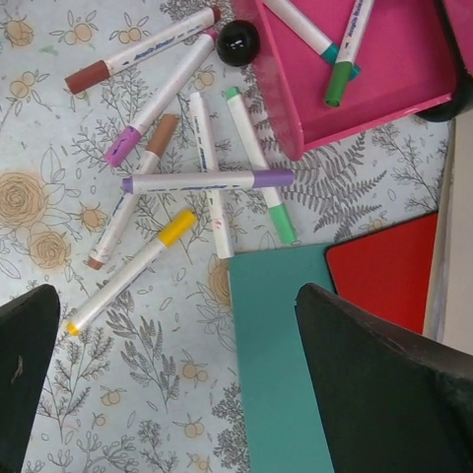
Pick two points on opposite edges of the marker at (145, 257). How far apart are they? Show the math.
Physical span ≈ 12.2 cm
Opposite edges: (68, 330), (192, 213)
Span in the image = √((192 - 68)² + (330 - 213)²) = 170 px
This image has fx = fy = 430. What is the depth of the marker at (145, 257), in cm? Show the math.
Depth = focal length · physical span / span in the image = 430 · 12.2 / 170 = 30.9 cm
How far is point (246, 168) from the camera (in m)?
0.325
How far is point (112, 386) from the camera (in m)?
0.318
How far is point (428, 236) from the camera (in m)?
0.341
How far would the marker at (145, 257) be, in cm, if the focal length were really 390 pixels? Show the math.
Depth = focal length · physical span / span in the image = 390 · 12.2 / 170 = 28.0 cm
